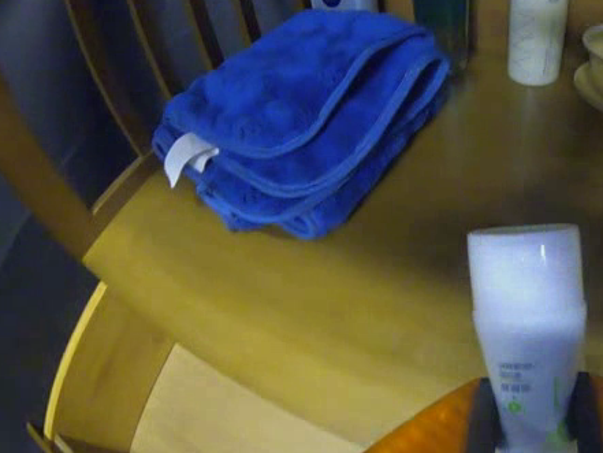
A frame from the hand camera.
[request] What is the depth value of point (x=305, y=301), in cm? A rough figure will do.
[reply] around 26 centimetres
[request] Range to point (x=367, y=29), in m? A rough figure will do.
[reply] around 0.28 metres
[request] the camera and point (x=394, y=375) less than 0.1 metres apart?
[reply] no
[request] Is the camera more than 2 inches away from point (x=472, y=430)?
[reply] yes
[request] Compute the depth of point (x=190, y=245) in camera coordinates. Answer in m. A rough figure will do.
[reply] around 0.33 metres
